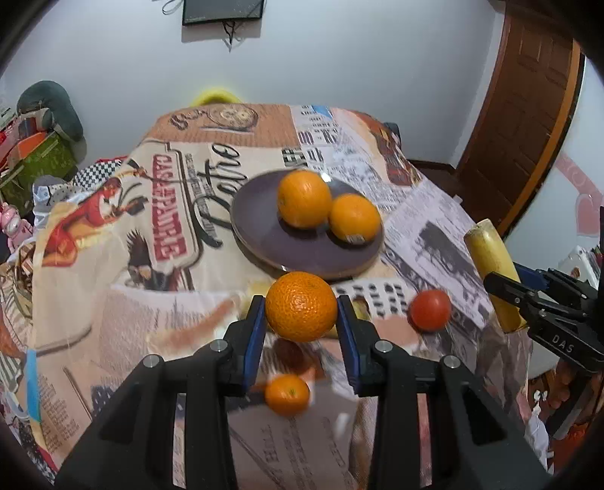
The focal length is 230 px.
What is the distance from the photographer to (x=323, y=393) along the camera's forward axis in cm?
16.1

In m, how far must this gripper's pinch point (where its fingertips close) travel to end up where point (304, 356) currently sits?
0.083

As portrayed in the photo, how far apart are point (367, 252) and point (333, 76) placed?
1295mm

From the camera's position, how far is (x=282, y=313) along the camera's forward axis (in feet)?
0.327

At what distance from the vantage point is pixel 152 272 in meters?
0.207

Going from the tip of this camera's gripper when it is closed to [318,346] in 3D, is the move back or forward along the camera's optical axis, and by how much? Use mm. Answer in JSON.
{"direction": "forward", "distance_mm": 62}

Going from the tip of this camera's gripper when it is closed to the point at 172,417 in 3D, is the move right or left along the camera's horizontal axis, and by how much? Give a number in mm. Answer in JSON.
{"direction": "left", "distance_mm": 42}

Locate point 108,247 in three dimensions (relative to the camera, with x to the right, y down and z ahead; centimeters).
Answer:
(-23.2, 0.5, 20.6)

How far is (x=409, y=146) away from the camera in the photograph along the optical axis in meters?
1.630

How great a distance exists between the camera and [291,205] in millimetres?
241

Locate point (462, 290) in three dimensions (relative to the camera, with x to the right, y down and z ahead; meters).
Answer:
(0.222, 0.066, 0.263)

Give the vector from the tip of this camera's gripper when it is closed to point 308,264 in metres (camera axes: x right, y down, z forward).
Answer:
(0.006, -0.013, 0.104)

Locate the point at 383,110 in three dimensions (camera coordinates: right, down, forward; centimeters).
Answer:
(55.4, -91.0, 133.9)

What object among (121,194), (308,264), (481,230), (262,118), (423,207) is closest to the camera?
(481,230)

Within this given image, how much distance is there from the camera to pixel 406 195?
376 millimetres

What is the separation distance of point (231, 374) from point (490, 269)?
0.677 feet

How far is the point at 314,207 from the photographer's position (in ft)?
0.788

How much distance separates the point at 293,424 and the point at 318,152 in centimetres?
45.1

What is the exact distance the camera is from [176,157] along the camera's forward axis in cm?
36.4

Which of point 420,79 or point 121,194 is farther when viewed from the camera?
point 420,79

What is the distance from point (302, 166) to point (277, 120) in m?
0.208

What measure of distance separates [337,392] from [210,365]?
0.475 ft

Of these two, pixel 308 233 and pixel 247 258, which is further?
pixel 308 233

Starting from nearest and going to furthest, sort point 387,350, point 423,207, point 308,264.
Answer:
point 387,350
point 308,264
point 423,207

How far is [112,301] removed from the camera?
174mm

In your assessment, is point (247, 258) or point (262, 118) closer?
point (247, 258)

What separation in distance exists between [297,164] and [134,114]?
1.192 m
